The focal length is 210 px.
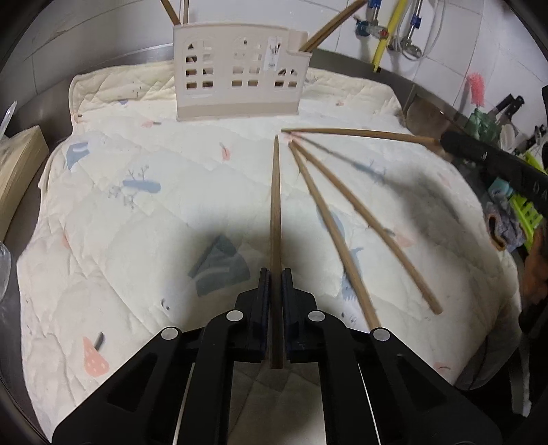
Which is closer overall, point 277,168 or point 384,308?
point 384,308

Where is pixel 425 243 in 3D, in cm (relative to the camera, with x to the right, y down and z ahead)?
(15.3, 2.2, 17.6)

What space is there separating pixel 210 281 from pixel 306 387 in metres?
0.090

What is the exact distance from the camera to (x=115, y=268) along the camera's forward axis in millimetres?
117

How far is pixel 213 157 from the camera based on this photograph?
209 millimetres

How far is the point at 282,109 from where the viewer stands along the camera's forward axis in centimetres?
29.3

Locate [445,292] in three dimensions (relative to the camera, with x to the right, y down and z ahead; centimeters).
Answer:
(15.6, 6.6, 14.1)

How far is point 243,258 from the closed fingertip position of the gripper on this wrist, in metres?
0.027

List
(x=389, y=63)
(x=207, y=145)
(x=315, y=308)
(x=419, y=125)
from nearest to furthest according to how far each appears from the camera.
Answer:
(x=315, y=308) → (x=207, y=145) → (x=419, y=125) → (x=389, y=63)

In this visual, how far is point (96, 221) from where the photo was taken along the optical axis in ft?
0.447

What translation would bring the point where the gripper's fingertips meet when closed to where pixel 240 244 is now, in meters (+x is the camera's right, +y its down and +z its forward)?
(-0.026, -0.018, 0.019)

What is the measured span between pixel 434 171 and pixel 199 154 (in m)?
0.368

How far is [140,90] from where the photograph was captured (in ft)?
0.802

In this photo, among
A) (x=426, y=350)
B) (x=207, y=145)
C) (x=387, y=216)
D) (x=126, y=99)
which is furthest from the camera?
(x=126, y=99)

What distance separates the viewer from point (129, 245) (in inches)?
5.17

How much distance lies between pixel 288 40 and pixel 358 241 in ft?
0.854

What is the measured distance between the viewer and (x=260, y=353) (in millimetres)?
63

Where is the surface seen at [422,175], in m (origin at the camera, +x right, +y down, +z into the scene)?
(0.226, -0.071, 0.264)

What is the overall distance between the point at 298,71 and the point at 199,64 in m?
0.139

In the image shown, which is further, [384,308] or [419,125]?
[419,125]

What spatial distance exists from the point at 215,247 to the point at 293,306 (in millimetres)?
80

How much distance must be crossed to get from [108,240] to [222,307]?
4.29 inches

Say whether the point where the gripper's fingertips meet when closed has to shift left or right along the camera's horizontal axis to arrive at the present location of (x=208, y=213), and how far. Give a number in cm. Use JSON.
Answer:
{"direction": "left", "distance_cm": 5.4}

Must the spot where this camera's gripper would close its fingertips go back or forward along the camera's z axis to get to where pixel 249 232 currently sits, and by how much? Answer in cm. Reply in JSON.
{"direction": "forward", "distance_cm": 2.7}

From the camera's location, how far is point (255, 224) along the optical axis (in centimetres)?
16.3

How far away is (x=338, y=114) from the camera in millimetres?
347

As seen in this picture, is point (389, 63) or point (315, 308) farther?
point (389, 63)
